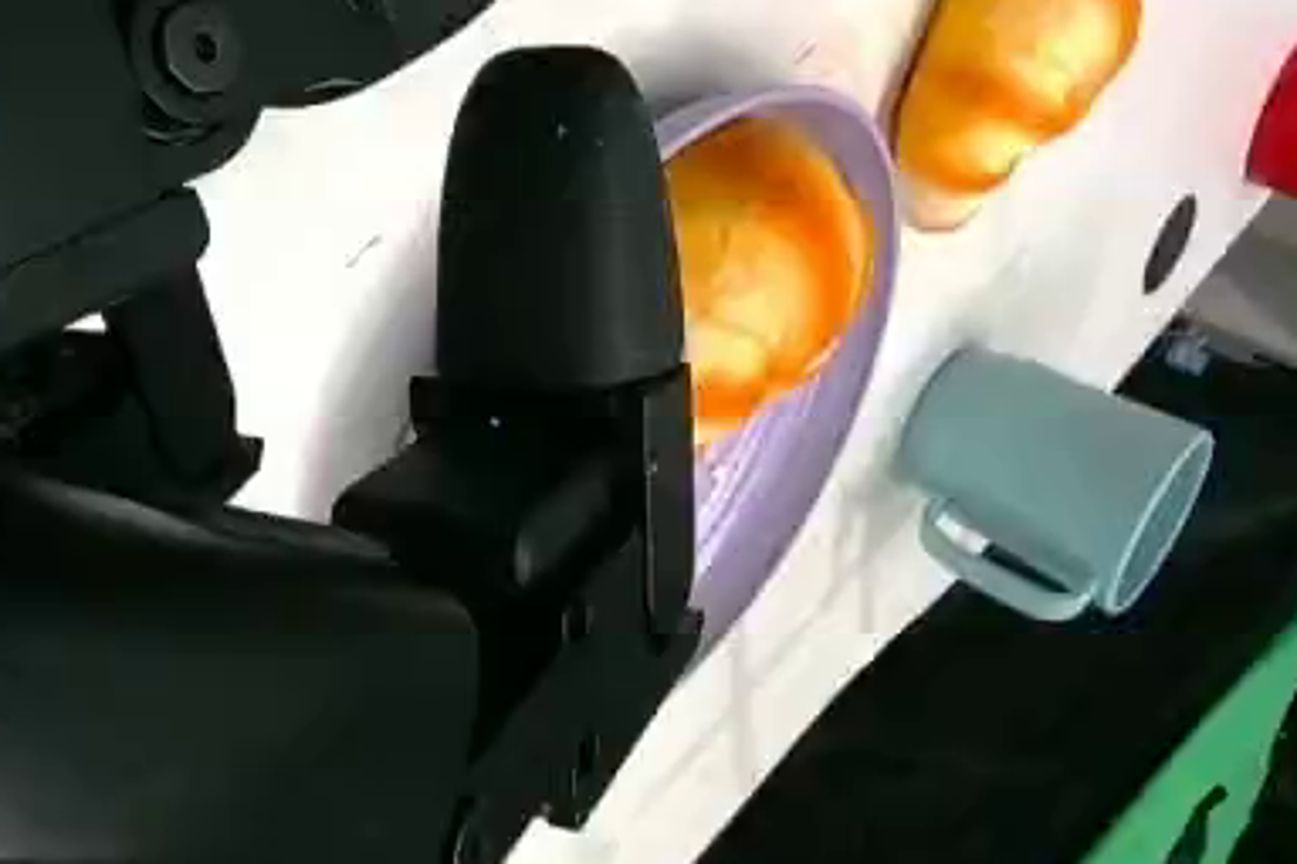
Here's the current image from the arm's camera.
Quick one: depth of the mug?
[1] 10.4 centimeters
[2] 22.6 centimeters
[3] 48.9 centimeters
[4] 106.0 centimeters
[3] 48.9 centimeters
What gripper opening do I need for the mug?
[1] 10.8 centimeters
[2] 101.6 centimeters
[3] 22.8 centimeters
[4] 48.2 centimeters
[1] 10.8 centimeters
